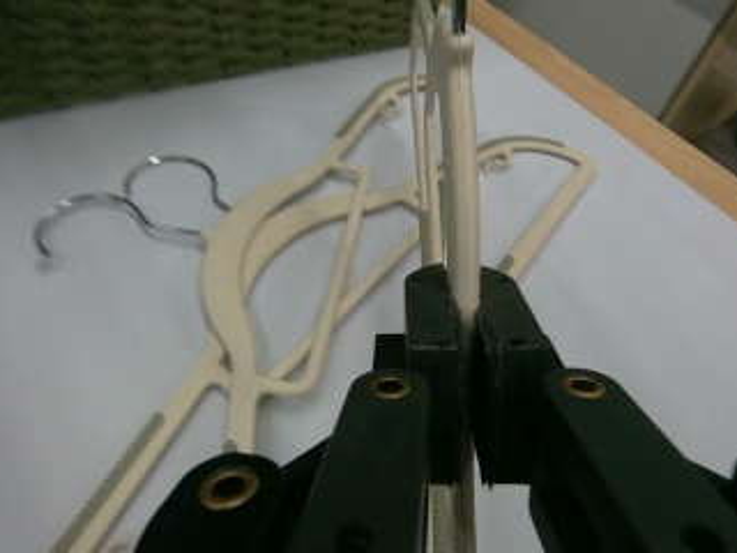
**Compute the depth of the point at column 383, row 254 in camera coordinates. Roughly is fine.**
272 mm.

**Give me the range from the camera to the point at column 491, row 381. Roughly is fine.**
79 mm.

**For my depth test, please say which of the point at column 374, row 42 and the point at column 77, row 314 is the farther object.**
The point at column 374, row 42.

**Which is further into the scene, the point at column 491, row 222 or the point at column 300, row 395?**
The point at column 491, row 222.

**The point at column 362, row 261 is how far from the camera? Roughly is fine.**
268 mm.

